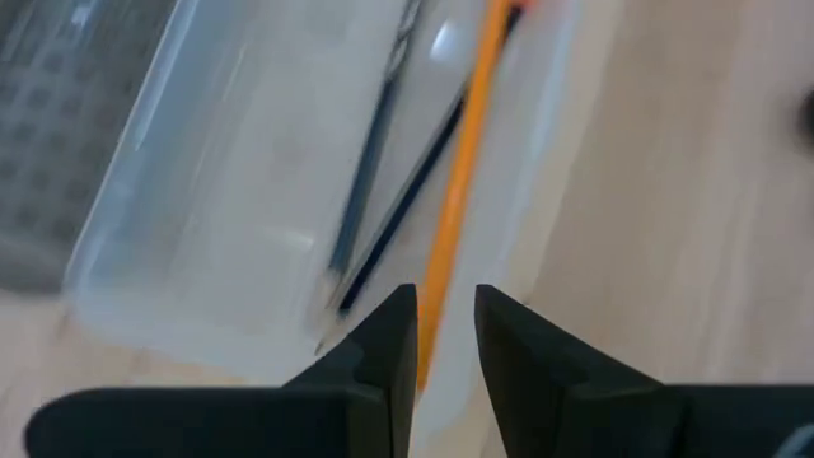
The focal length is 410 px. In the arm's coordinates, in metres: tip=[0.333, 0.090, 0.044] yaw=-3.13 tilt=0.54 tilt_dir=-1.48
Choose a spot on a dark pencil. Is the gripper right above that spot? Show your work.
Dark pencil: at (406, 202)
Going straight down, the gripper lands at: (443, 307)
Offset right in the image ≈ -0.015 m
Offset up in the image ≈ 0.040 m
Image right, in the arm's axes = (cos(yaw), sin(yaw)) = (cos(-3.13), sin(-3.13)) = (-1.000, -0.012)
Image up, in the arm's axes = (-sin(yaw), cos(yaw)) = (0.012, -1.000)
Move = offset right · image right + offset up · image up = -0.015 · (-1.000, -0.012) + 0.040 · (0.012, -1.000) = (0.015, -0.040) m
Target = tip + move = (0.333, 0.090) + (0.015, -0.040) = (0.348, 0.050) m
Length of the move = √(0.015² + (-0.040)²) = 0.043 m
Lined up (within 0.02 m)? 0.043 ≥ 0.02, so no
